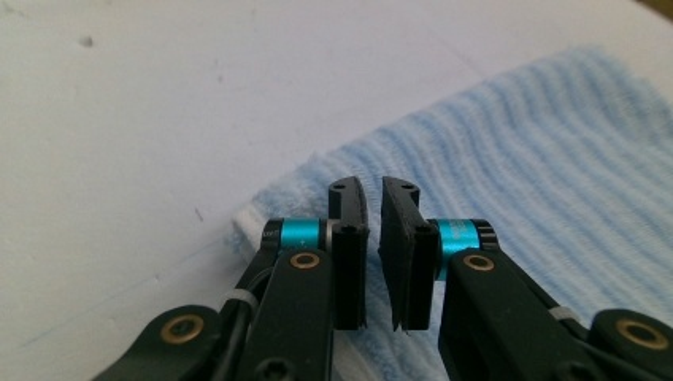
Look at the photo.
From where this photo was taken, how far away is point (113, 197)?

12 cm

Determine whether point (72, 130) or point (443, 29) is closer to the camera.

Point (72, 130)

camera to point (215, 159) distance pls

13 cm

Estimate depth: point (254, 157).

14 cm

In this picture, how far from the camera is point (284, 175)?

13 cm

